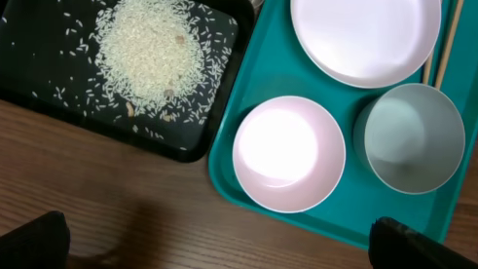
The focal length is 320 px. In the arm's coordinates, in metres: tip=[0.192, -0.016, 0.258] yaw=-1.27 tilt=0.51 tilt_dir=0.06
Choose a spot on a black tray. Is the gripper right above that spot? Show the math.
Black tray: pixel (0, 68)
Where the gripper would land: (188, 156)
Offset right in the picture ≈ -0.202 m
Offset up in the picture ≈ 0.094 m
Picture right, in the arm's axes = (cos(yaw), sin(yaw)) = (cos(-1.27), sin(-1.27)) = (0.296, -0.955)
Picture up, in the arm's axes = (-sin(yaw), cos(yaw)) = (0.955, 0.296)
Move = offset right * picture right + offset up * picture up = -0.202 * (0.296, -0.955) + 0.094 * (0.955, 0.296) = (0.030, 0.221) m
New position = tip + move = (0.192, -0.016) + (0.030, 0.221) = (0.222, 0.205) m
Length of the move = sqrt(0.030^2 + 0.221^2) = 0.223 m
Lined up (within 0.02 m)? 0.223 >= 0.02, so no
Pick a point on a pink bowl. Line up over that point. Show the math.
Pink bowl: pixel (290, 144)
Where the gripper would land: (188, 156)
Offset right in the picture ≈ 0.116 m
Offset up in the picture ≈ 0.014 m
Picture right, in the arm's axes = (cos(yaw), sin(yaw)) = (cos(-1.27), sin(-1.27)) = (0.296, -0.955)
Picture up, in the arm's axes = (-sin(yaw), cos(yaw)) = (0.955, 0.296)
Move = offset right * picture right + offset up * picture up = 0.116 * (0.296, -0.955) + 0.014 * (0.955, 0.296) = (0.048, -0.107) m
New position = tip + move = (0.192, -0.016) + (0.048, -0.107) = (0.240, -0.123) m
Length of the move = sqrt(0.048^2 + (-0.107)^2) = 0.117 m
Lined up before the move (within 0.02 m)? 0.117 >= 0.02, so no
